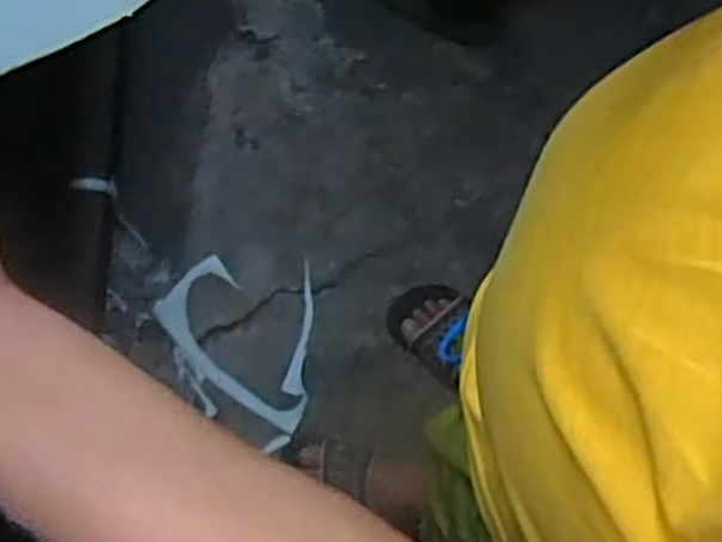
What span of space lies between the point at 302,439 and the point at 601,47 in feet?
2.228

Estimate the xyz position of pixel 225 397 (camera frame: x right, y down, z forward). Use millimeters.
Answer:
(-185, 171, 1248)

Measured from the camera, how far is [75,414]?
32.2cm

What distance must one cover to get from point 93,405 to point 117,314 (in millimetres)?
938

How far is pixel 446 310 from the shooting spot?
1256 millimetres

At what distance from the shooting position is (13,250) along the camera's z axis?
1.177 metres

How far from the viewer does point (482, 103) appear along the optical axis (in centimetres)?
131.7

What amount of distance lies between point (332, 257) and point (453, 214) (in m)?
0.183

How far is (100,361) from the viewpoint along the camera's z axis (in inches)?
13.17

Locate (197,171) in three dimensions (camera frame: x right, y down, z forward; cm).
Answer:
(-22.7, -13.8, 125.9)

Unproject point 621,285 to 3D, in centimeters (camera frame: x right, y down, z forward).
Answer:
(8.7, 0.5, 31.9)

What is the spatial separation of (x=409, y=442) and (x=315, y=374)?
155mm

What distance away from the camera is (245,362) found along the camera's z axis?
1249 mm

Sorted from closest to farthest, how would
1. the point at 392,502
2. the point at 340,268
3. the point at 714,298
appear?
the point at 714,298 → the point at 392,502 → the point at 340,268

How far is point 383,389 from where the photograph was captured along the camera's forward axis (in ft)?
4.161

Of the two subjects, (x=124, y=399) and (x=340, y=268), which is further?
(x=340, y=268)

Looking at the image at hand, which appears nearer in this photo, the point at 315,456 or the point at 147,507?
the point at 147,507

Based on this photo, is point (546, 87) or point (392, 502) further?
point (546, 87)

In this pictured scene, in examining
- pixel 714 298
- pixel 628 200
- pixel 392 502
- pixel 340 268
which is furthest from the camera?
pixel 340 268

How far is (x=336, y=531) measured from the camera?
32.5 centimetres

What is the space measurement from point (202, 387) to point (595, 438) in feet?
3.194

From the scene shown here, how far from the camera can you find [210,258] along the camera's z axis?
1.267 meters

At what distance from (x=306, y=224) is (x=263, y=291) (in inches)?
4.46
